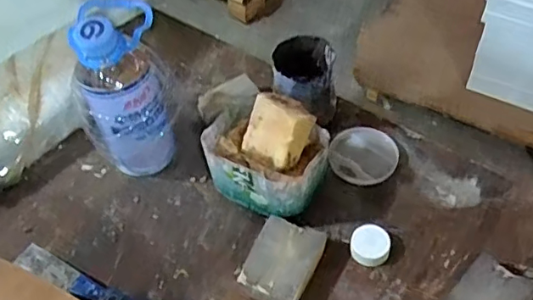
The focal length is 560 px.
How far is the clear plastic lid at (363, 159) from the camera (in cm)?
54.4
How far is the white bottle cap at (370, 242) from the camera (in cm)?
48.1
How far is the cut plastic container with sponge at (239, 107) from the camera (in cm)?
49.6
